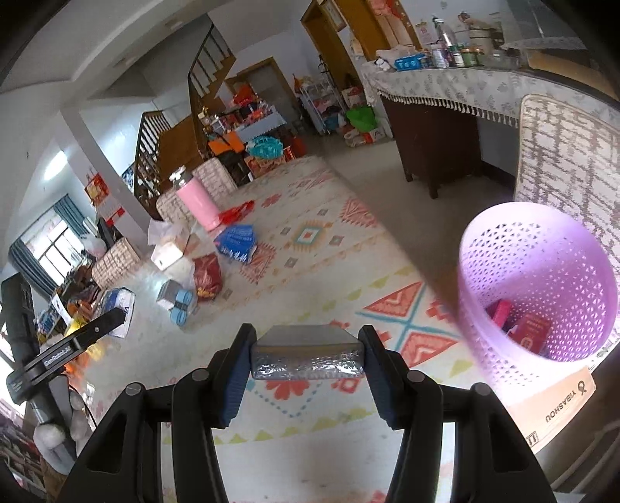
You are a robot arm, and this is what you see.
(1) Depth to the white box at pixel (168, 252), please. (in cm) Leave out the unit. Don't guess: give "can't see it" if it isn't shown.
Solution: 55.4
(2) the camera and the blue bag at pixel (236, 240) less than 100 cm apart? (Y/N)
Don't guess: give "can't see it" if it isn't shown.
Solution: Y
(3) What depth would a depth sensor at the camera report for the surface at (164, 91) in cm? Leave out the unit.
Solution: 340.8
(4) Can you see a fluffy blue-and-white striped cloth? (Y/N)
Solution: N
